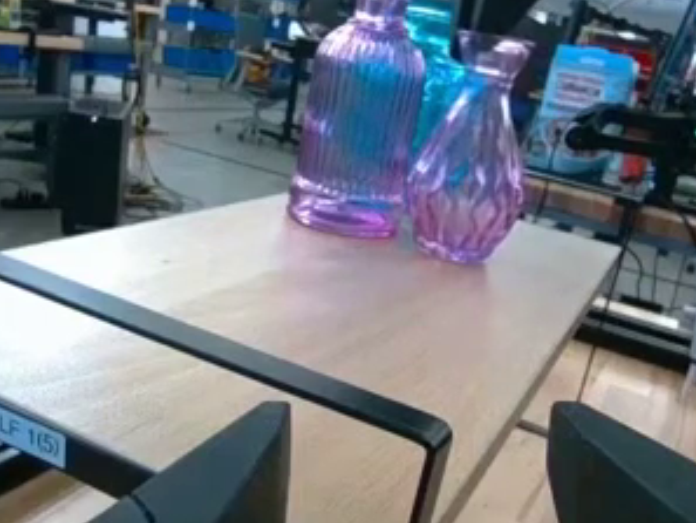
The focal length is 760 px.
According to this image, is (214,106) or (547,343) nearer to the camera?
(547,343)

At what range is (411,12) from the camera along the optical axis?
1.516ft

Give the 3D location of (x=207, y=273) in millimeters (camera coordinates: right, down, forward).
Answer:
(-55, 5, 299)

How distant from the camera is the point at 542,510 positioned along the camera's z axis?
443 mm

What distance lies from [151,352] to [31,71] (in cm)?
384.5

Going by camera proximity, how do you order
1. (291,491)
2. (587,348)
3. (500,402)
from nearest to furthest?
(291,491), (500,402), (587,348)

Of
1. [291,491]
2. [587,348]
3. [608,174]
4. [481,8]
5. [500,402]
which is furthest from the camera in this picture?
[608,174]

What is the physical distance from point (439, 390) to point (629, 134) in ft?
5.645

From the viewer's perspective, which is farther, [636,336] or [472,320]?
[636,336]

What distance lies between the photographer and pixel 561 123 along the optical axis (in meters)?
1.954

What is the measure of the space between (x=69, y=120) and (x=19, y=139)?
1.930ft

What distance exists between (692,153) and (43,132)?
3.061 m

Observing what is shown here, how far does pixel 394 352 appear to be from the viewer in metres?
0.252

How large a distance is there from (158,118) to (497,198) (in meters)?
5.421

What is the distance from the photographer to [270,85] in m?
5.727

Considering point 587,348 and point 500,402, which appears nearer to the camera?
point 500,402

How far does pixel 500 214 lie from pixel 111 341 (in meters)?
0.218

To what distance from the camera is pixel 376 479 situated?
0.177m

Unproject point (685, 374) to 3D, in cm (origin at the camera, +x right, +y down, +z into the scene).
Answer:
(32.1, 10.7, 71.0)

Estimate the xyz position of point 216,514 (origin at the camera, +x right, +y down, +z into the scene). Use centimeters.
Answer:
(-1.2, 2.4, 7.0)

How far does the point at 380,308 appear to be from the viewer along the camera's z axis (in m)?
0.293

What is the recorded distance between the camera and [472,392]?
0.232 m

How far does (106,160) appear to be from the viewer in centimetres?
339.9
